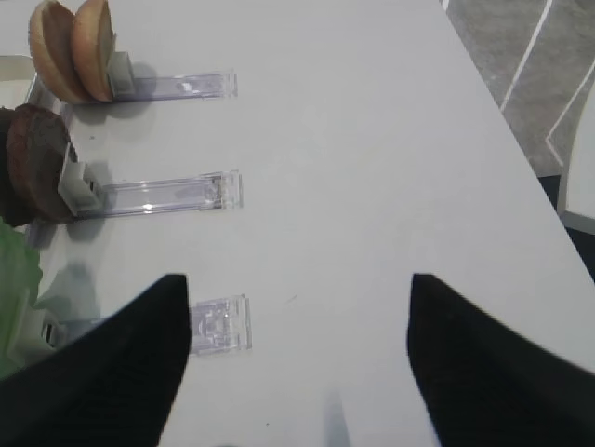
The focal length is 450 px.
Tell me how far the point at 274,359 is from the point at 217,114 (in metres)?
0.261

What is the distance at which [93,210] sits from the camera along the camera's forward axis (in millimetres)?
392

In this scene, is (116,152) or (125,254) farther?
(116,152)

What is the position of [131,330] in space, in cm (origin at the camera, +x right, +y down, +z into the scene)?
(-3.2, 2.3, 8.8)

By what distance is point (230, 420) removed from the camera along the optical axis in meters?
0.296

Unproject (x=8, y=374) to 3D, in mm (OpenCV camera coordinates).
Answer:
(-178, 101, 279)

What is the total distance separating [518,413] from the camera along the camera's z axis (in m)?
0.067

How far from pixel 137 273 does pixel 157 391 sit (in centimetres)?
27.8

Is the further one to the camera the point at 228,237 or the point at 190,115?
the point at 190,115

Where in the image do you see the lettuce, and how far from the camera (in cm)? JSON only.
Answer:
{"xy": [16, 280], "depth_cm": 29.5}

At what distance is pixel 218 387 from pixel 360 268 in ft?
0.453

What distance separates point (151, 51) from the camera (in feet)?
1.728

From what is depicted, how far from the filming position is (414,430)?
0.964 feet

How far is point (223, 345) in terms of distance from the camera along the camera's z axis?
1.066 feet

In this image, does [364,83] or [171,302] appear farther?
[364,83]

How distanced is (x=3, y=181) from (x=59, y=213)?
44 mm

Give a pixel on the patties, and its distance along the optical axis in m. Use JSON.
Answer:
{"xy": [35, 162], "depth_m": 0.329}

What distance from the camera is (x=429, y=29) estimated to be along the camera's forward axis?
0.565 meters

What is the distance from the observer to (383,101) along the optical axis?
0.484 metres
